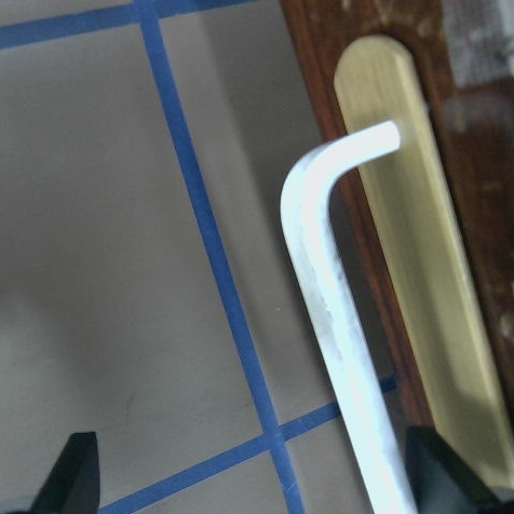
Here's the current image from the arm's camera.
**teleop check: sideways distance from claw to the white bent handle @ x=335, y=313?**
Right 2.3 centimetres.

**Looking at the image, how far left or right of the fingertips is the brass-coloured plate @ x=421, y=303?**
Right 5.5 centimetres.

